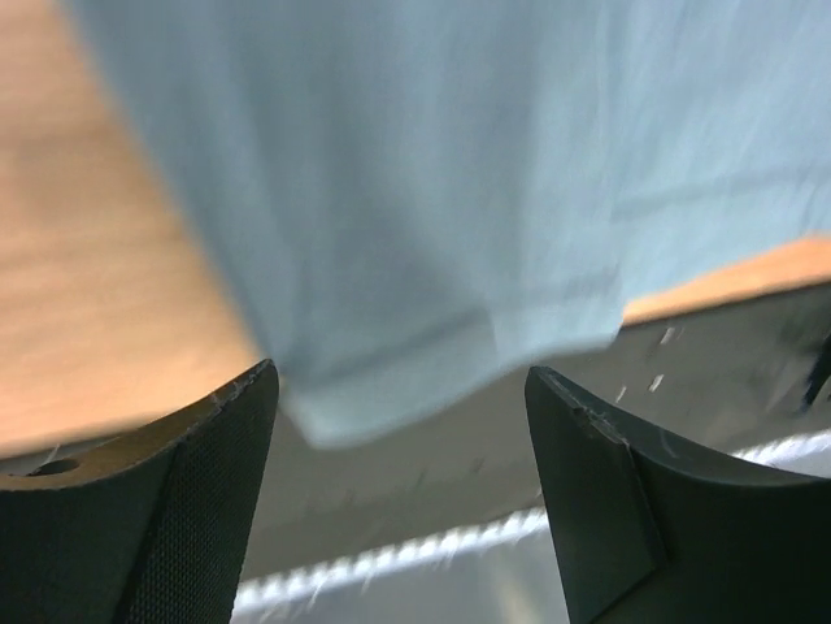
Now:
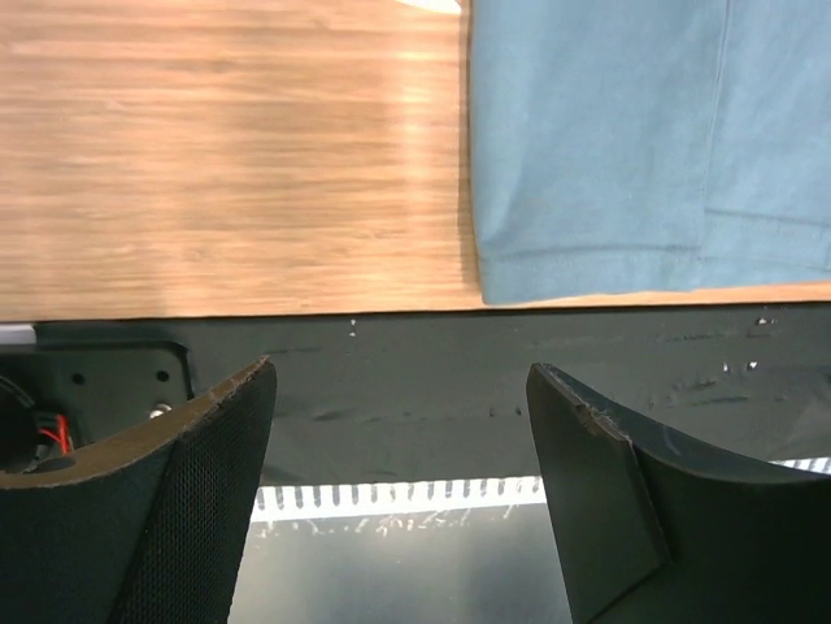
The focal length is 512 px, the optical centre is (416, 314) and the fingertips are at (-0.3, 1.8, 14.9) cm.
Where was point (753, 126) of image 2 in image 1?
[669, 70]
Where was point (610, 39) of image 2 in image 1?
out of view
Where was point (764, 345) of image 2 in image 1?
[669, 359]
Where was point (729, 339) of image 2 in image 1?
[626, 362]
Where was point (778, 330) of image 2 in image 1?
[684, 342]
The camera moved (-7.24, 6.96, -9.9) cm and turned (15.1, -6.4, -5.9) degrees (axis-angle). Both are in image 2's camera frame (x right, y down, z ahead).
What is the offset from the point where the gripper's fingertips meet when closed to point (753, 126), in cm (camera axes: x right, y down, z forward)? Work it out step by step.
Same point in image 1: (669, 70)
Lens distortion: small
Without the rotation = (669, 70) rotated by (-15.1, 6.4, 5.9) degrees = (738, 239)
Shift in y = 239 - 126 = 113 px
Pixels from centre = 239 - 314 = -75 px
Depth = (focal length * move down - pixels from centre * move ahead) / shift = (512 * 6.96 - (-75) * (-9.9)) / 113 = (3563.52 - 742.5) / 113 = 2821.02 / 113 = 25.0 cm
Right of the camera: about 16.7 cm
Down from the camera: about -9.3 cm
Offset = (right, down, depth) - fingertips = (16.7, -9.3, 25.0) - (-0.3, 1.8, 14.9) = (17.0, -11.1, 10.1) cm
Between the fingers? no
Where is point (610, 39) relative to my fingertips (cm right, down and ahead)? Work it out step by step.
Same point in image 1: out of view, so can't triangulate
Depth: about 22.7 cm
Right of the camera: about 8.7 cm
Down from the camera: about -12.4 cm
Offset = (right, down, depth) - fingertips = (8.7, -12.4, 22.7) - (-0.3, 1.8, 14.9) = (9.0, -14.2, 7.8) cm
Between the fingers? no
